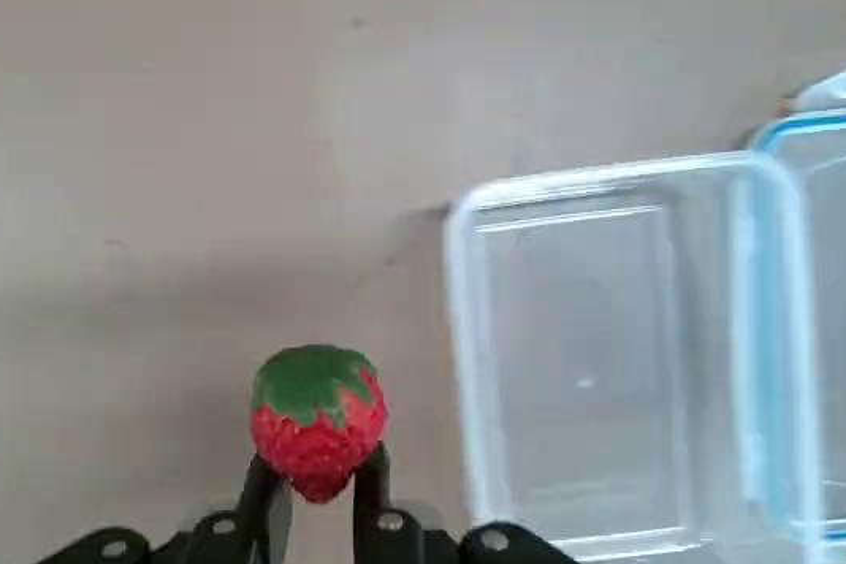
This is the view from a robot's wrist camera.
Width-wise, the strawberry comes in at 3.3 cm.
